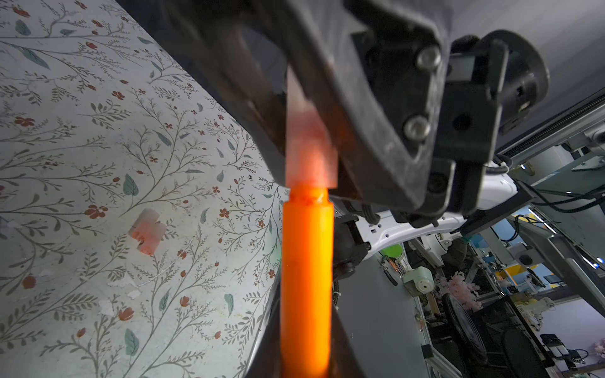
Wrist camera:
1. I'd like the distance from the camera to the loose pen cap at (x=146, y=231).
Roughly 269 millimeters from the viewpoint.
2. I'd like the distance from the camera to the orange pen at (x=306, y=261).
Roughly 56 millimeters from the viewpoint.
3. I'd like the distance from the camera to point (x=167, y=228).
Roughly 291 millimeters from the viewpoint.
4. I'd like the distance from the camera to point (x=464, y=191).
Roughly 88 millimeters from the viewpoint.
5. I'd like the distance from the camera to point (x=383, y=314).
Roughly 550 millimeters from the viewpoint.
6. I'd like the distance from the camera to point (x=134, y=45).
Roughly 437 millimeters from the viewpoint.
